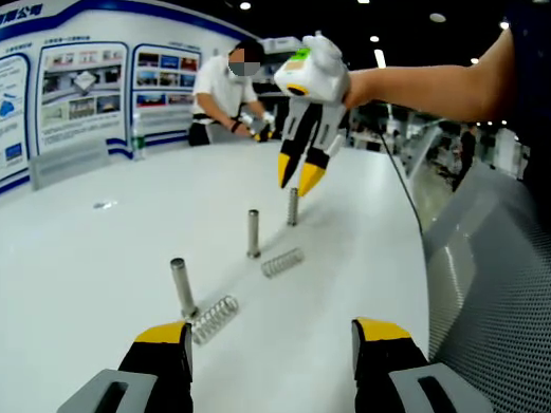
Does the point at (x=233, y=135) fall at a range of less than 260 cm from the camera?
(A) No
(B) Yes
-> (B) Yes
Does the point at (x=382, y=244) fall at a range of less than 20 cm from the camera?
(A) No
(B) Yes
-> (A) No
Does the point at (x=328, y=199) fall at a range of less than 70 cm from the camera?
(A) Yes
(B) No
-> (A) Yes
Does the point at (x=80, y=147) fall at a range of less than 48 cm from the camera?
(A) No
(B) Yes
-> (A) No
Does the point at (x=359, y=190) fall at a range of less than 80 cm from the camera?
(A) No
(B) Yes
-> (B) Yes
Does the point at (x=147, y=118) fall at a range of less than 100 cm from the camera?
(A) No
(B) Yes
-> (A) No
